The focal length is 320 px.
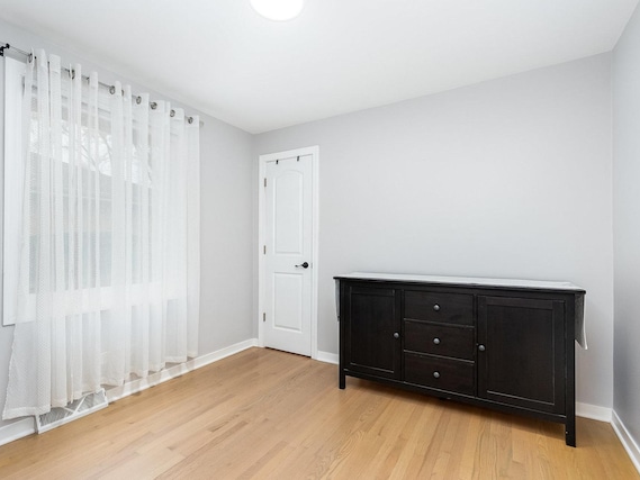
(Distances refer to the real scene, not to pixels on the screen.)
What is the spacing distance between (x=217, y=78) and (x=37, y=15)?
3.59 feet

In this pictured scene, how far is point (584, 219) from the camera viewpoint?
7.36ft

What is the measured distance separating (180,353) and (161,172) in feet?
5.28

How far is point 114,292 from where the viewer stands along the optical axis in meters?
2.39

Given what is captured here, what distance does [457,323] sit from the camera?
7.38ft

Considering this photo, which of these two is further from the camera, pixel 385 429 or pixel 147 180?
pixel 147 180

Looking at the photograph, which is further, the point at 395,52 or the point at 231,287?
the point at 231,287

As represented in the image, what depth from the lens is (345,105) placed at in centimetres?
308

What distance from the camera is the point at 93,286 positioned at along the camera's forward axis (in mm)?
2277

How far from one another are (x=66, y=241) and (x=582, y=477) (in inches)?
130

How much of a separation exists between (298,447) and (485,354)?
136 centimetres

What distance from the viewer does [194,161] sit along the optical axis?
120 inches

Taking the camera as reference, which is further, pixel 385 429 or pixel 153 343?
pixel 153 343

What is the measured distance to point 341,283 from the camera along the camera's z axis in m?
2.72

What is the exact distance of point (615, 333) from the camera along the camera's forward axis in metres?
2.11

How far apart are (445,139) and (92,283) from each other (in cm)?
300

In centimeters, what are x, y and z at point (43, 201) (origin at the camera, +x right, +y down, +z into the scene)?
(-174, -24, 202)

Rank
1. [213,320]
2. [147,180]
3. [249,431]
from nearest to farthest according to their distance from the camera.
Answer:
[249,431] < [147,180] < [213,320]

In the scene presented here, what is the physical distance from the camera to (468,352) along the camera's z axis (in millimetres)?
2213

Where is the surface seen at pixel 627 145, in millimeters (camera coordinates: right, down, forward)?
(1880, -578, 1926)

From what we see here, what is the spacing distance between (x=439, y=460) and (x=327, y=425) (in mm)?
716

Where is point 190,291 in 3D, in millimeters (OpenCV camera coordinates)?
(-1215, 487, 2998)

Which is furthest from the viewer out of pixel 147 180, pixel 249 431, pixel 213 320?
pixel 213 320
